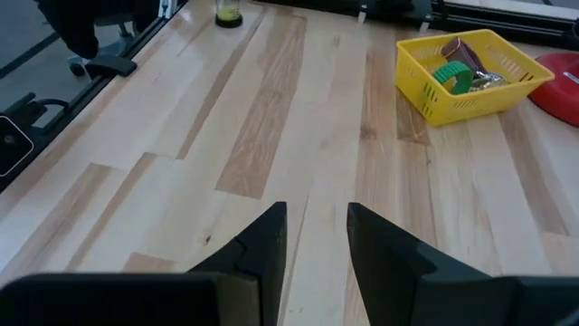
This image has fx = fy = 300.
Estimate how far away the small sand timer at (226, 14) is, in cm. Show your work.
True span ≈ 3.7 cm
Edge pixels: (216, 14), (240, 14)
Span in the image = 240 - 216 = 24 px
Depth = focal length × true span / span in the image = 300 × 3.7 / 24 = 46.2 cm
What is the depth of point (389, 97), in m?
0.388
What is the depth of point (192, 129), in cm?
33.0
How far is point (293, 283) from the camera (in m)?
0.235
